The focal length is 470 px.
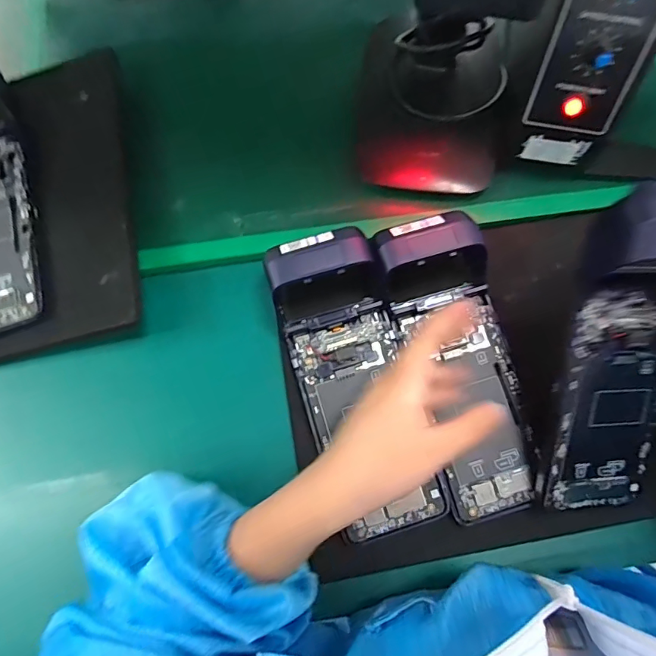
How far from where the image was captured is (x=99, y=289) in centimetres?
36.5

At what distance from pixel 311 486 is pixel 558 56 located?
1.056 ft

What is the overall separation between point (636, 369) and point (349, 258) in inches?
8.12

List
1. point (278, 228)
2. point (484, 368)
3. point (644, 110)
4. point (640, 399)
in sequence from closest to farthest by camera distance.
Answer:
point (640, 399), point (484, 368), point (278, 228), point (644, 110)

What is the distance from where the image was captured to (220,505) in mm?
305

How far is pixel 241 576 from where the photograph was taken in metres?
0.260

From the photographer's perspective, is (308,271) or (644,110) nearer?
(308,271)

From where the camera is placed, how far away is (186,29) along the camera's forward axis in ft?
1.584

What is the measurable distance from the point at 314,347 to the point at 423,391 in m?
0.125

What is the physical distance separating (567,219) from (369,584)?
1.077 feet

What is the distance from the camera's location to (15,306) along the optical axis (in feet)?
1.205

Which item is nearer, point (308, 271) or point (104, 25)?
point (308, 271)

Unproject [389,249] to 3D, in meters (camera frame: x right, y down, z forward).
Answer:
(0.046, -0.058, 0.345)

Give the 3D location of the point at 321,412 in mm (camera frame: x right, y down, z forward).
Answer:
(-3, 64, 353)

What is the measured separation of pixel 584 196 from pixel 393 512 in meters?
0.274

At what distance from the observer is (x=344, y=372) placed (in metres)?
0.357

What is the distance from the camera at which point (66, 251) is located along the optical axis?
0.372 metres

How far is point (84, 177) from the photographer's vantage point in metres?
0.387

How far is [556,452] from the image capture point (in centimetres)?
30.8

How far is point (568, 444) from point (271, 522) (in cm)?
19.9

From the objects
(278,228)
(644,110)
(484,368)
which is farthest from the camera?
(644,110)

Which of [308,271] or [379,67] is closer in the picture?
[308,271]

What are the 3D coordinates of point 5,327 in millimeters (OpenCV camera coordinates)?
(-241, 0, 370)
